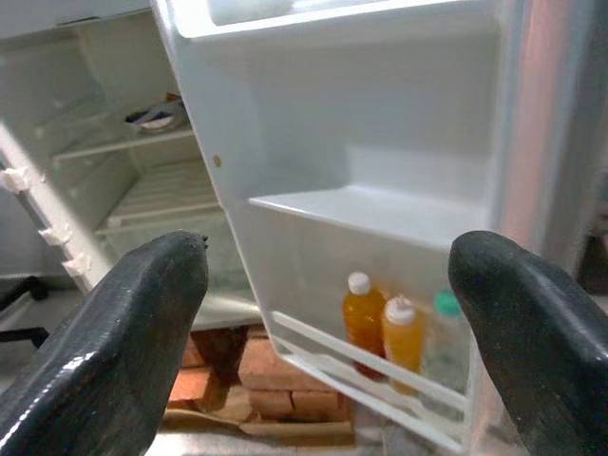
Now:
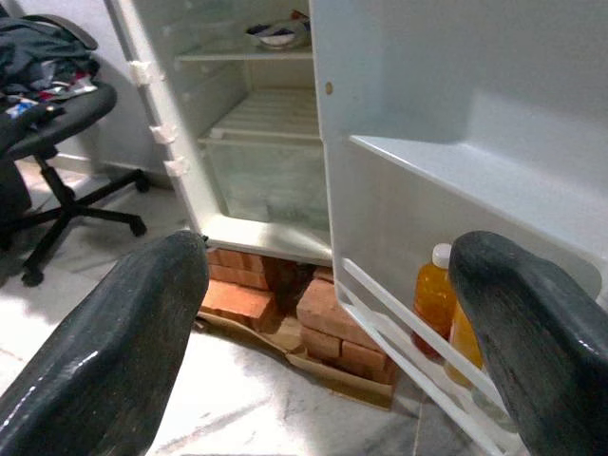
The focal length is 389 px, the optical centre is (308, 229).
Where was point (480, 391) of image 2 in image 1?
[427, 396]
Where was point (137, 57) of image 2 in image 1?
[10, 165]
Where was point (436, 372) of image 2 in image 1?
[386, 392]
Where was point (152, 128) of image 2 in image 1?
[41, 232]
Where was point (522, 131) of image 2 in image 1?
[388, 166]
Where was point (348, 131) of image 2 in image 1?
[245, 195]
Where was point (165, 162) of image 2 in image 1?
[64, 263]
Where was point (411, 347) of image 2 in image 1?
[357, 376]
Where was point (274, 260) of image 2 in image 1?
[204, 333]
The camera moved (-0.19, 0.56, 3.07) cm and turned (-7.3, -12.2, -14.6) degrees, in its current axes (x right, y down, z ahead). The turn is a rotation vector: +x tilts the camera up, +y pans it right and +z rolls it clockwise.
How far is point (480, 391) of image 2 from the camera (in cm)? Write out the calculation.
Match in image 1: (427, 396)
Lens distortion: small
With the camera's turn undone = (427, 396) rotated by (7.3, 12.2, 14.6) degrees = (472, 386)
Disparity in x = 472 - 480 = -8 px, too small to triangulate
Estimated depth: about 49.1 cm
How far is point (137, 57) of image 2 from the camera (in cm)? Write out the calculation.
Match in image 1: (10, 165)
Lens distortion: small
With the camera's turn undone = (10, 165) rotated by (7.3, 12.2, 14.6) degrees = (144, 66)
Disparity in y = 66 - 57 = 9 px, too small to triangulate
Estimated depth: about 69.6 cm
